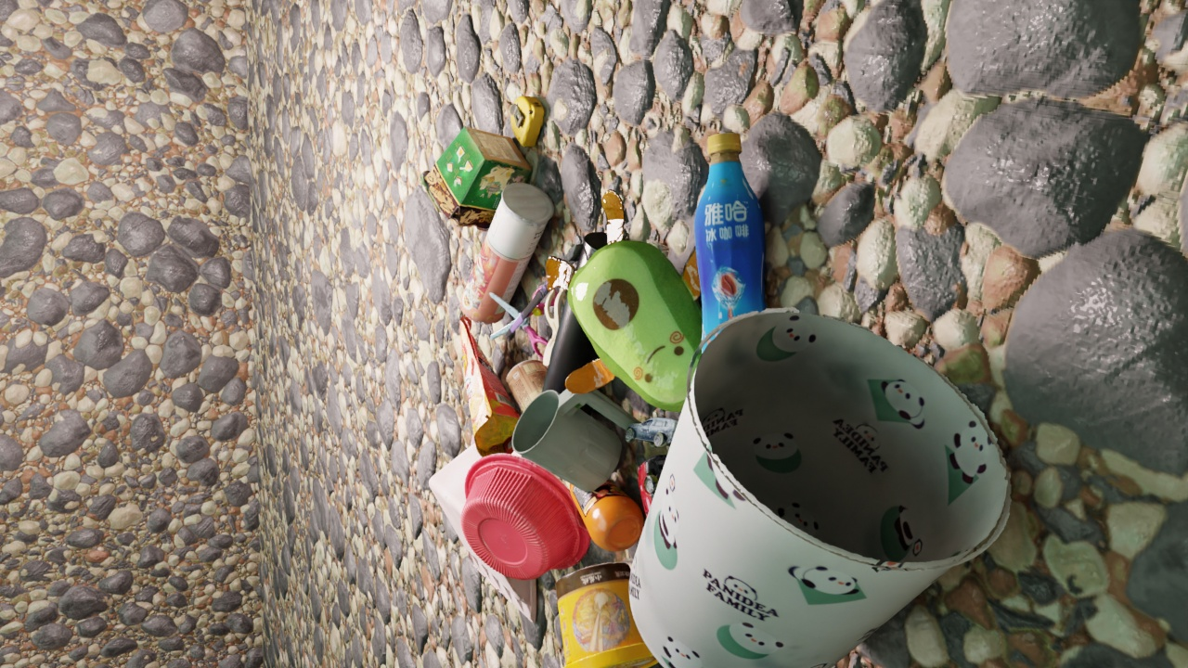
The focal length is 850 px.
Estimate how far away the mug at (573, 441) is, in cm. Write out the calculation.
Opposite edges: (522, 412), (618, 467)
Actual span: about 12.8 cm
Apparent span = sqrt((618 - 522)^2 + (467 - 412)^2) = 111 px
Distance from the camera = focal length * actual span / apparent span = 850 * 12.8 / 111 = 98.0 cm
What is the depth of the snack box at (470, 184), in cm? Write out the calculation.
Opposite edges: (511, 138), (444, 214)
Actual span: about 13.9 cm
Apparent span = sqrt((511 - 444)^2 + (214 - 138)^2) = 101 px
Distance from the camera = focal length * actual span / apparent span = 850 * 13.9 / 101 = 117.0 cm
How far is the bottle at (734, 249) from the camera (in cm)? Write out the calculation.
Opposite edges: (723, 132), (734, 317)
Actual span: about 17.1 cm
Apparent span = sqrt((734 - 723)^2 + (317 - 132)^2) = 185 px
Distance from the camera = focal length * actual span / apparent span = 850 * 17.1 / 185 = 78.6 cm
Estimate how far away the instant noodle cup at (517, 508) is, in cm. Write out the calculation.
Opposite edges: (462, 534), (589, 534)
Actual span: about 16.6 cm
Apparent span = 589 - 462 = 127 px
Distance from the camera = focal length * actual span / apparent span = 850 * 16.6 / 127 = 111.1 cm
